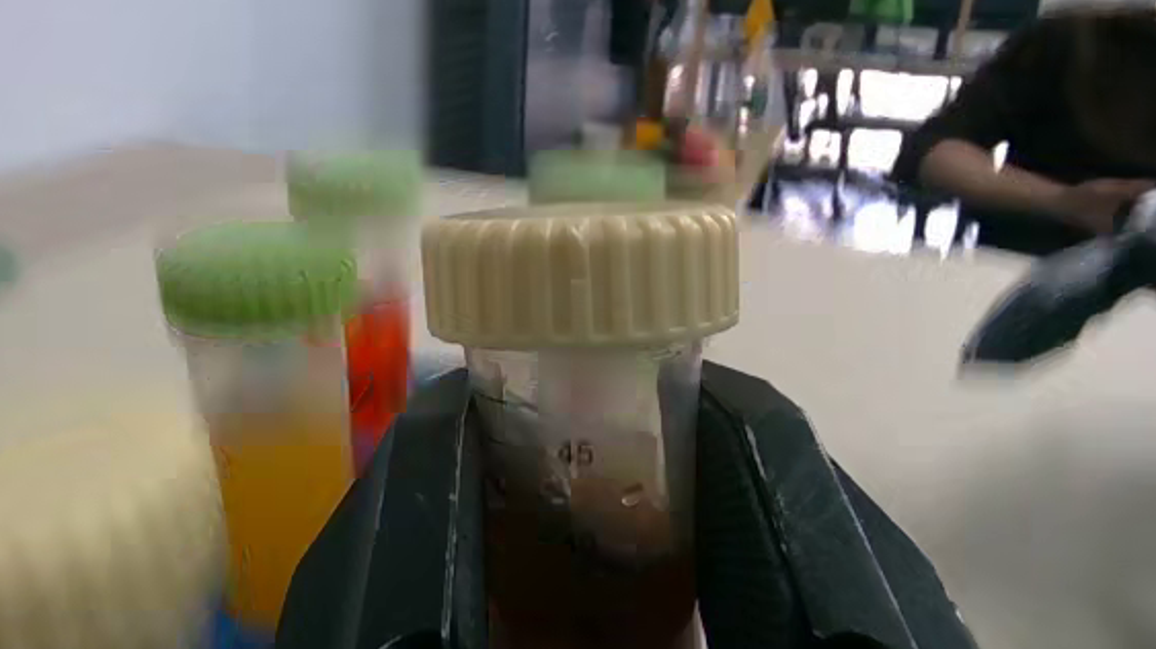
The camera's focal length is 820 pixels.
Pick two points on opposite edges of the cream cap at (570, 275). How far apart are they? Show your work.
Physical size: about 3.1 cm
Edges: (426, 282), (738, 268)
Apparent size = sqrt((738 - 426)^2 + (282 - 268)^2) = 312 px
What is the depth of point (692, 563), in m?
0.08
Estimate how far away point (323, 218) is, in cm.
20.5
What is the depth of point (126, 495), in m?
0.08
